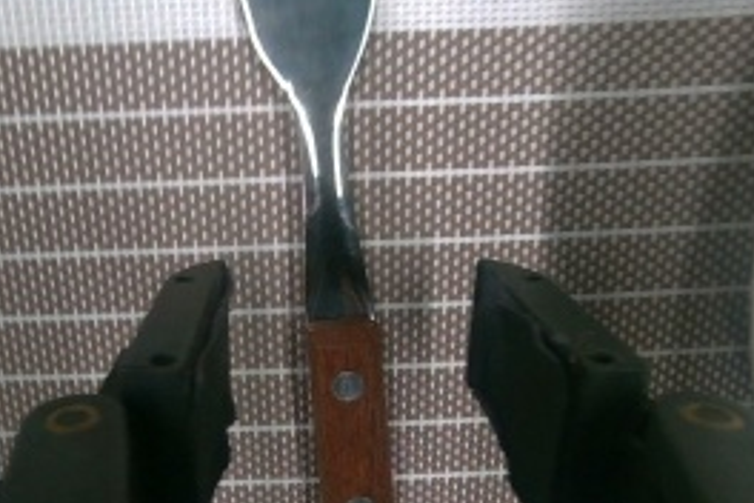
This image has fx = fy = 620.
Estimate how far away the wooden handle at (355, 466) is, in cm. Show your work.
True size ~ 1.4 cm
Opposite edges: (321, 470), (389, 464)
Size in pixels = sqrt((389 - 321)**2 + (470 - 464)**2) = 68 px
Depth = focal length * true size / size in pixels = 620 * 1.4 / 68 = 12.8 cm
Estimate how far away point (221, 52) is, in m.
0.110
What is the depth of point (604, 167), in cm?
11.6
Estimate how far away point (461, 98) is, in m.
0.112
